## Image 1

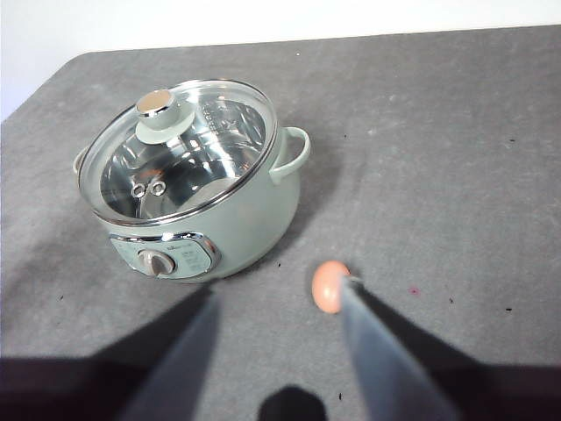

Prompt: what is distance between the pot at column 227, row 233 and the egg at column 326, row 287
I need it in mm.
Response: 117 millimeters.

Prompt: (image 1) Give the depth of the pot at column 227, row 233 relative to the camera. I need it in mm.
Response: 412 millimeters.

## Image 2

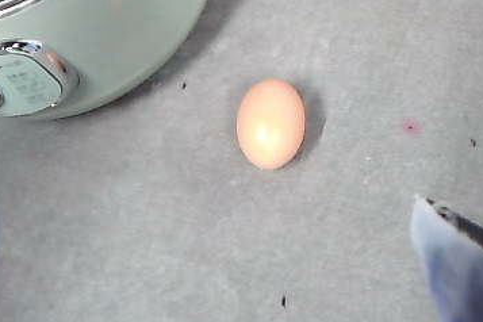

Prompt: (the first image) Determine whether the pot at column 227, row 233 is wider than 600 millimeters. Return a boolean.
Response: False

